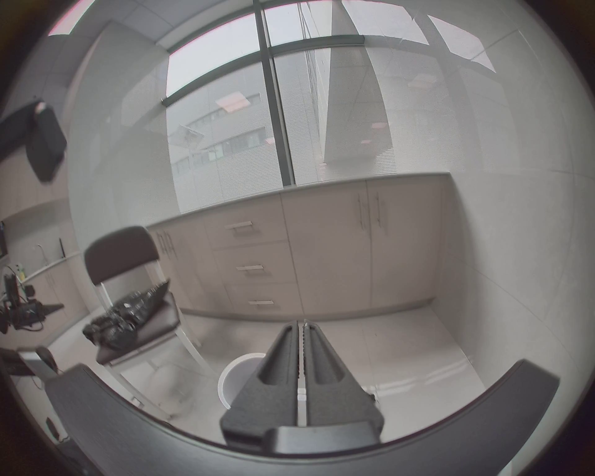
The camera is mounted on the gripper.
Operator: Depth estimate for point (x=387, y=215), please. In inches, please. No need to be exact. Digits only.
Robot: 25
Operator: Find the depth of point (x=344, y=312). In inches, please. No need to be exact. Digits only.
Robot: 35
Operator: Depth ordering question: point (x=368, y=378) in front of point (x=212, y=258) relative to the camera?
Robot: yep
Operator: Which is farther out, point (x=235, y=99) or point (x=438, y=276)?
Robot: point (x=235, y=99)
